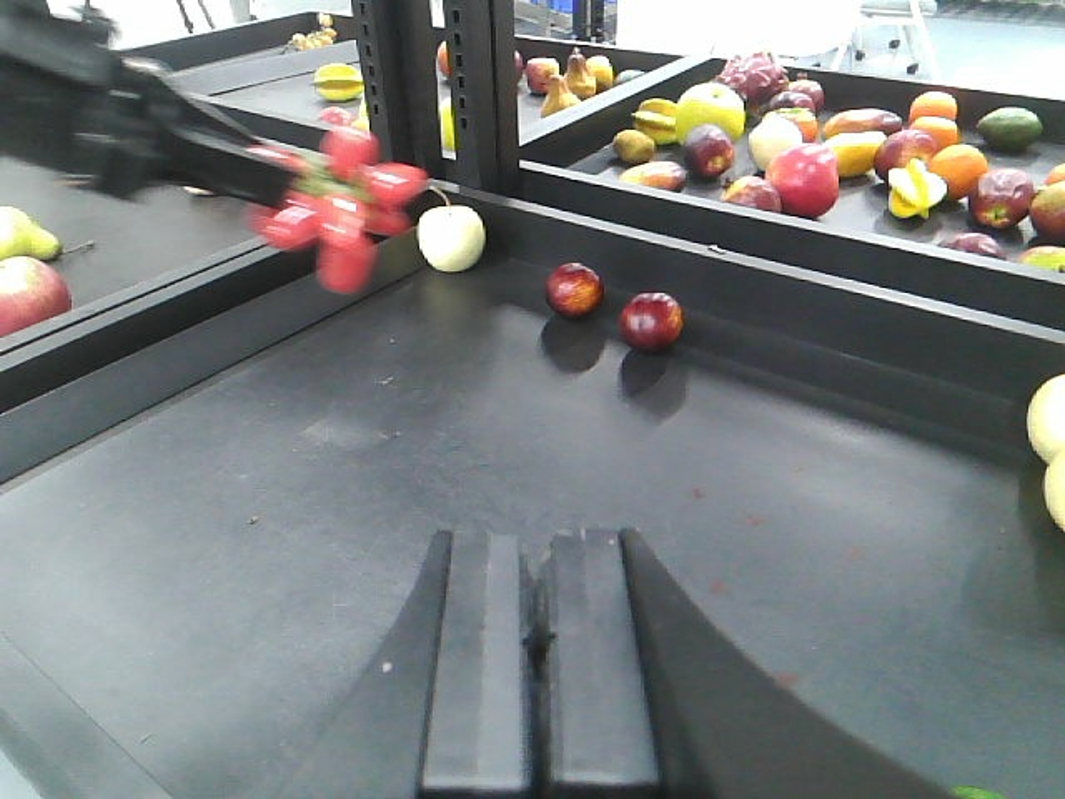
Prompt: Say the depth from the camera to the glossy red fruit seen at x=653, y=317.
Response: 0.80 metres

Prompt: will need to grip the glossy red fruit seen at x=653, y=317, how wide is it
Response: 0.06 metres

